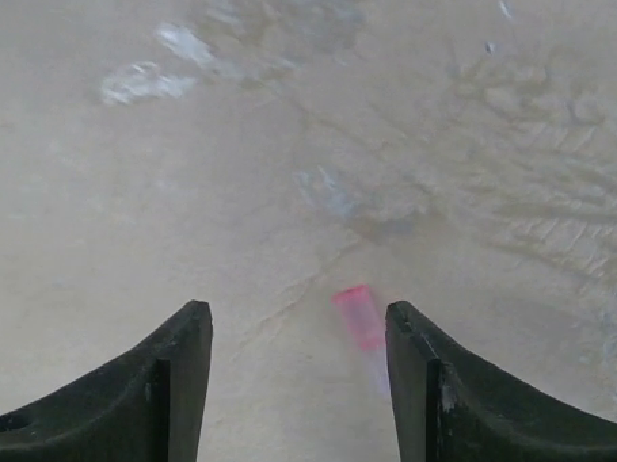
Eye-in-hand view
> What is the distance between the camera and the surface at 157,315? Tell me briefly.
The camera sees the surface at 157,315 at a depth of 21.0 centimetres.
> distance camera the surface at 114,262
Tell me briefly.
The surface at 114,262 has a depth from the camera of 21.0 centimetres.
> How far from the camera would you say the surface at 317,260 is? Tell me briefly.
The depth of the surface at 317,260 is 20.4 centimetres.
> How far away does the surface at 120,221 sit from the point where this was shot? Tell me briefly.
From where the picture was taken, the surface at 120,221 is about 20.9 centimetres away.
> Estimate how far from the lens the surface at 171,224 is. Tell me briefly.
The distance from the camera to the surface at 171,224 is 20.8 centimetres.
> Tell me how far into the scene the surface at 194,132 sits, measured from the camera. Tell me briefly.
The surface at 194,132 lies at roughly 20.5 centimetres from the camera.
